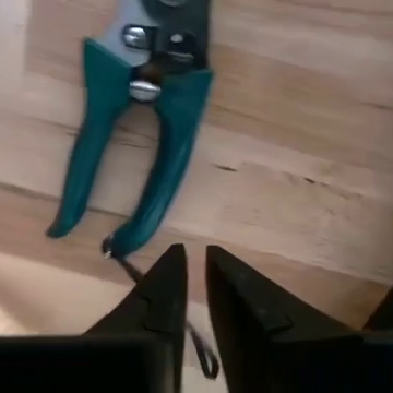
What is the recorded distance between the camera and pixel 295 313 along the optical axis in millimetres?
67

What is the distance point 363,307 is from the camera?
0.690 ft

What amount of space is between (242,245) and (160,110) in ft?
0.282

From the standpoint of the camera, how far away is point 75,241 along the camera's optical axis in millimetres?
189

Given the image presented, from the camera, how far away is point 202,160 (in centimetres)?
17.0

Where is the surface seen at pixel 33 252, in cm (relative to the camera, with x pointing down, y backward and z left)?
(3.2, -19.2, 9.2)

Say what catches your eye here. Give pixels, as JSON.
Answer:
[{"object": "thin black cord", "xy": [200, 354]}]

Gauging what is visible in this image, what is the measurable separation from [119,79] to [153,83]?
14mm

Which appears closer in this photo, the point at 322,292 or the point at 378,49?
the point at 378,49

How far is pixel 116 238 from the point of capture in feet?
0.576

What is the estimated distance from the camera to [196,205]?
0.181 meters

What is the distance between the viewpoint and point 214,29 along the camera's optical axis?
14.3cm

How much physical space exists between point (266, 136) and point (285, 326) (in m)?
0.117

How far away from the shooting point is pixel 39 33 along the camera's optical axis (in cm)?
14.3

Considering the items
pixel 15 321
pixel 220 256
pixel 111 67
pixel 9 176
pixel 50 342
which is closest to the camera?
pixel 50 342

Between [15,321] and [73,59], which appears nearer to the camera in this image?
[73,59]

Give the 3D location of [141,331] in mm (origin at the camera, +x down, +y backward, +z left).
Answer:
(23, -59, 9)

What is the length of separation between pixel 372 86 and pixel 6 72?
0.520ft
